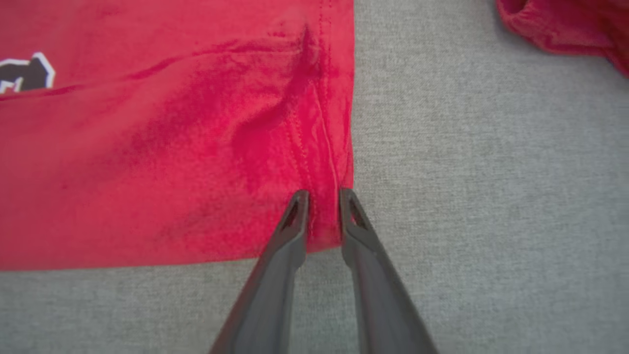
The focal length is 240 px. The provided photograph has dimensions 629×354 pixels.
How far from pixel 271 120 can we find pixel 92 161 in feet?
0.26

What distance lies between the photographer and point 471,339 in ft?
0.34

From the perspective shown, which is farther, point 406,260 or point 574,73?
point 574,73

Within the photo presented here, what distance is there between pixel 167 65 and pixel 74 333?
0.414 feet

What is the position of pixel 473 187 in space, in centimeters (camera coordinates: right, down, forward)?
(7.6, 0.5, 11.4)

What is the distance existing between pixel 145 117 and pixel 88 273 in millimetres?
72

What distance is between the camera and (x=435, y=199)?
0.367 feet

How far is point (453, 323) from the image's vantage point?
4.12 inches

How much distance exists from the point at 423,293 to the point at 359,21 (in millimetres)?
139

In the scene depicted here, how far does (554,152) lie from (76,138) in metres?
0.23

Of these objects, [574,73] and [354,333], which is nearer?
[354,333]

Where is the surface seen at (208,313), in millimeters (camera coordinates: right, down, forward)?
(-45, 58, 101)

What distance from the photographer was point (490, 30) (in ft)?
0.43

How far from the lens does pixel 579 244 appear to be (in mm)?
111

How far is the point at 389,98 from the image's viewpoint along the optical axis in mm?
120

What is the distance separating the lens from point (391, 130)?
117mm

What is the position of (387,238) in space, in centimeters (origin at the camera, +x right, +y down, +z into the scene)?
(3.3, 2.8, 10.8)

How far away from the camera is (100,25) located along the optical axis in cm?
11.5

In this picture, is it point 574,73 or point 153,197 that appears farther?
point 574,73

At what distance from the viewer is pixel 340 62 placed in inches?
4.64
